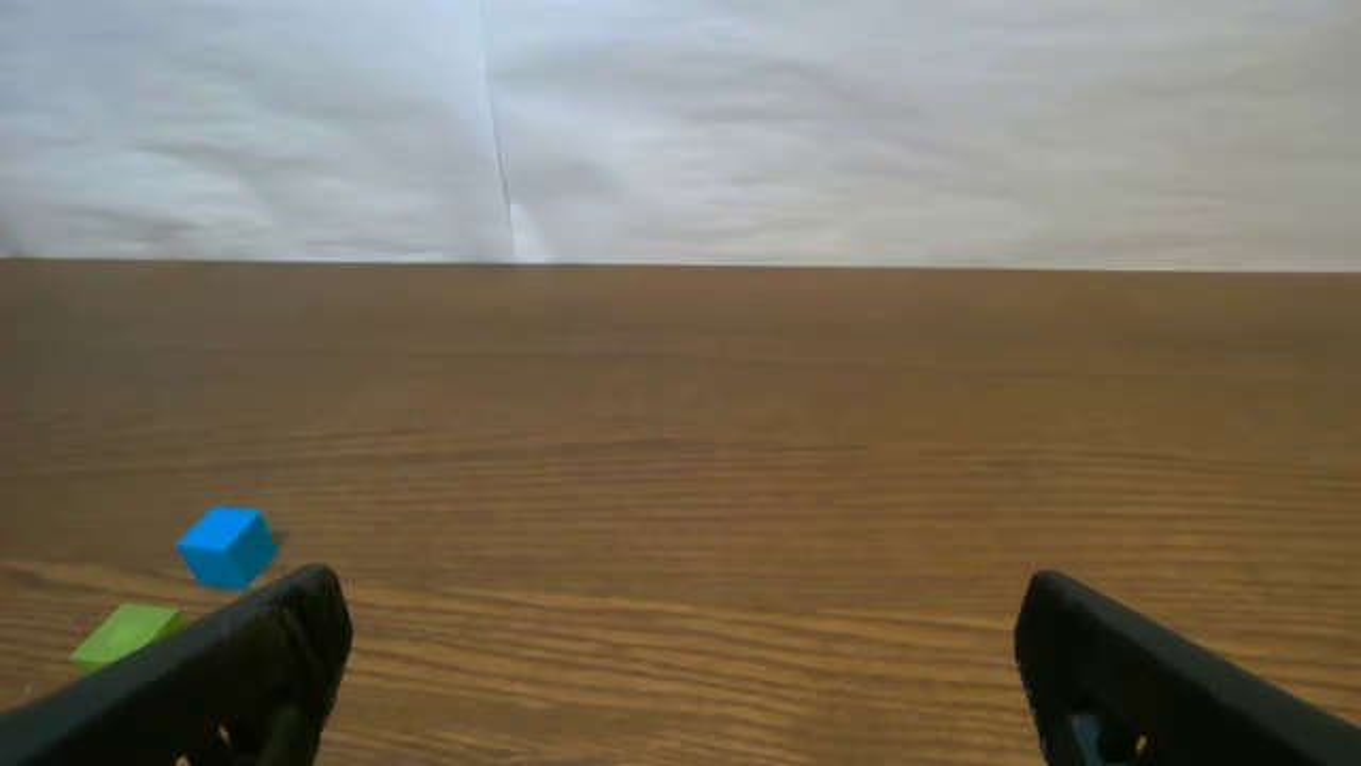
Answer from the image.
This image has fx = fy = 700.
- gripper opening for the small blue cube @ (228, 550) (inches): 1.6
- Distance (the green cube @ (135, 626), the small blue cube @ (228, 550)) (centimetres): 4.7
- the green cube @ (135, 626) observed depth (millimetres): 279
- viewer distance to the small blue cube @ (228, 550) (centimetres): 31.9
